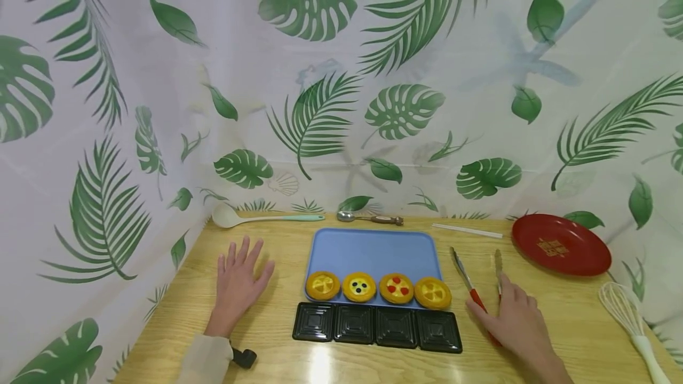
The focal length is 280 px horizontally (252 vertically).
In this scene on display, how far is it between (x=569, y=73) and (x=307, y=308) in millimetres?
679

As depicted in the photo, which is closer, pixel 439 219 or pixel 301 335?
pixel 301 335

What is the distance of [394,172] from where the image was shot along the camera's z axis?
66.0 cm

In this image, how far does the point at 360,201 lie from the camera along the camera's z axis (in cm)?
75.6

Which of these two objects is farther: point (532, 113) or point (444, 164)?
point (444, 164)

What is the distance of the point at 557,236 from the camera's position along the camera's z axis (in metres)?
0.71

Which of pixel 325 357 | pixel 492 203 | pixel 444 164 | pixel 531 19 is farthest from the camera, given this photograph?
pixel 492 203

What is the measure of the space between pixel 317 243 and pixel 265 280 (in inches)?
6.87

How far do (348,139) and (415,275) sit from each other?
0.36m

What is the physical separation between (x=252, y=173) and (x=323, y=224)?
24.4 centimetres

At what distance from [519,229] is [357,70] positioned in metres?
0.60

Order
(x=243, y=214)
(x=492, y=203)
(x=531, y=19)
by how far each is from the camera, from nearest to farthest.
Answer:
(x=531, y=19) → (x=492, y=203) → (x=243, y=214)

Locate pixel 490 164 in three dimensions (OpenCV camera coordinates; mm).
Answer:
(357, -66, 623)

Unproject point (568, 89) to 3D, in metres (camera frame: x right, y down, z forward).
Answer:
(0.414, -0.199, 0.484)

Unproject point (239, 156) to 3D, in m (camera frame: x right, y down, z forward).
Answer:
(-0.224, -0.094, 0.667)

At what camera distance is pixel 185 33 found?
0.46 metres

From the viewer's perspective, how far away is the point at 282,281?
647mm

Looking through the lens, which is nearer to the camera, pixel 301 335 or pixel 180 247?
pixel 301 335

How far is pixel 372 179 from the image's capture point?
687mm

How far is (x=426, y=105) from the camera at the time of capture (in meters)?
0.53

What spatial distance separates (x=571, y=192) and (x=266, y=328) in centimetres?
78.2

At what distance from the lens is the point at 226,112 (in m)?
0.55

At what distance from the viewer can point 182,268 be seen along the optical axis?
2.235ft
